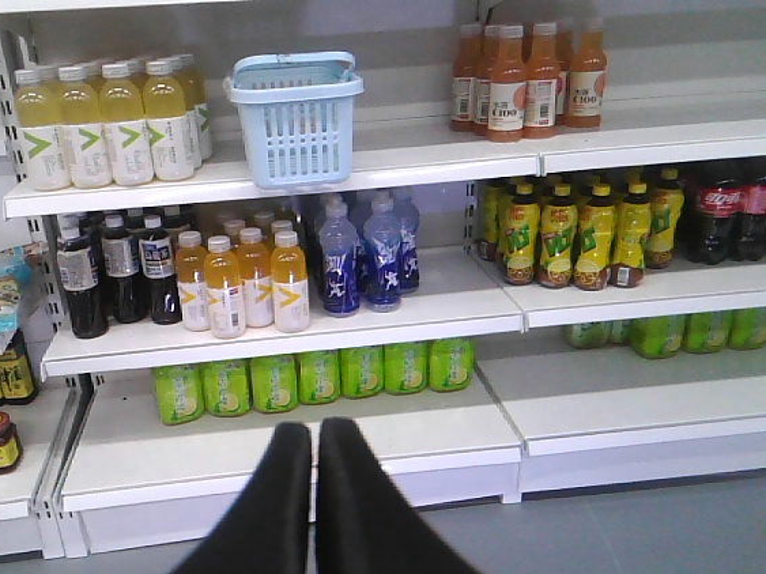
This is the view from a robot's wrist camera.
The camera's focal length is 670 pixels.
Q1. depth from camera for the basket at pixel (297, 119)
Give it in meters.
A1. About 0.98m

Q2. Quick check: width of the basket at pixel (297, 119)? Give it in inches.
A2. About 7in

